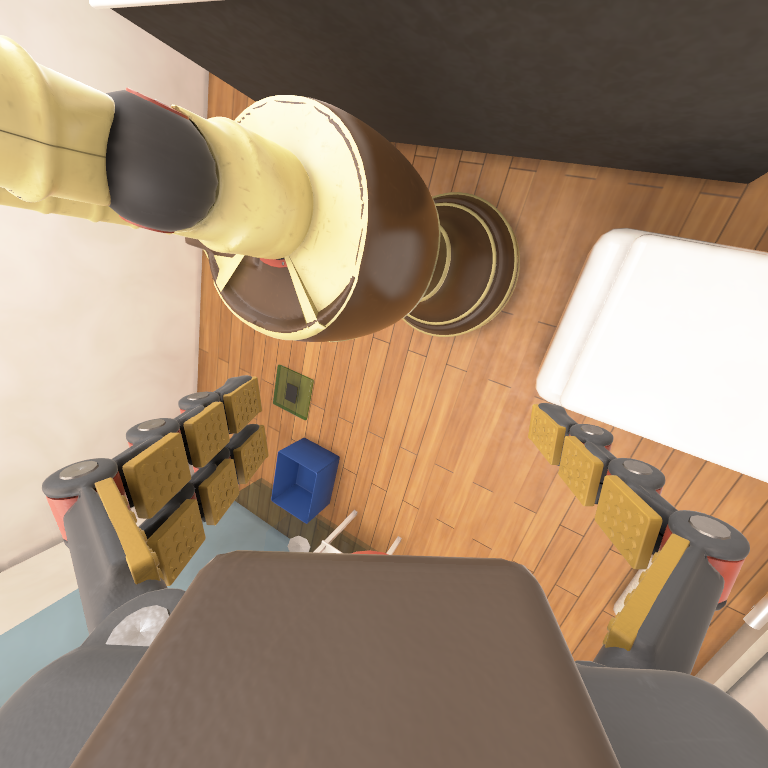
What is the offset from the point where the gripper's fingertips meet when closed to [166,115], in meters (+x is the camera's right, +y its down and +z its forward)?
(-0.218, -0.280, 0.161)

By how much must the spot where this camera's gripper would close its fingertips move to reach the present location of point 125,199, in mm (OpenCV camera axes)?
(-265, -202, 169)

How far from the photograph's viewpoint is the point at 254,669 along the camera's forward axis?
22mm

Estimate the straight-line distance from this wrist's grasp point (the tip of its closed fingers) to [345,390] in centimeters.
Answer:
169.3

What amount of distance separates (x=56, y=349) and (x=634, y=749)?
231.2 centimetres

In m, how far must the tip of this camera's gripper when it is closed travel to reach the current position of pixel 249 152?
0.413

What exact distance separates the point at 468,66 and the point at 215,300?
189.7 centimetres

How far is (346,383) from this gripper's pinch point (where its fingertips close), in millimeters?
1678

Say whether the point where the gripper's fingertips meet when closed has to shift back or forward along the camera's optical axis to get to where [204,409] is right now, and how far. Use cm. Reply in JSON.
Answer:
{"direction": "back", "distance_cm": 4.2}

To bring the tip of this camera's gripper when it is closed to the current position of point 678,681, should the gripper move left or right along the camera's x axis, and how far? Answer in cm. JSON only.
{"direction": "right", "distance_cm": 3.0}

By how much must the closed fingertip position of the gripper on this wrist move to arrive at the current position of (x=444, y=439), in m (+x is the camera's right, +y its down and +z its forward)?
(0.291, 0.254, 1.473)

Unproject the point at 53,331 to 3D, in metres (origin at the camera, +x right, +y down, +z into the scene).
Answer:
(-1.592, -0.253, 1.617)

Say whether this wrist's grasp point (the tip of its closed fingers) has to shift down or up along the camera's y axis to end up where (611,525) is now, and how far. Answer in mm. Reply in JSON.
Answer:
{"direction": "down", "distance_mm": 26}

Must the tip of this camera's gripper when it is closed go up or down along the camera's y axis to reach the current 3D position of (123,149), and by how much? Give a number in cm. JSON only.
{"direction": "up", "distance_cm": 23.5}

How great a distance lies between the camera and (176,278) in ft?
6.670

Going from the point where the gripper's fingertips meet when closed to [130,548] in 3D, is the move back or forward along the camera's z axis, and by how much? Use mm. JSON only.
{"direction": "back", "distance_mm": 104}

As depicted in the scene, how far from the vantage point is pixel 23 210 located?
4.558 ft

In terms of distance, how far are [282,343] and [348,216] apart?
1593 mm

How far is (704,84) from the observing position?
0.633 metres

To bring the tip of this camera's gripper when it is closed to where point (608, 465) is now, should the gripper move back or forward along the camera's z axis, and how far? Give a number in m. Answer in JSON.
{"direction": "back", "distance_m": 0.056}
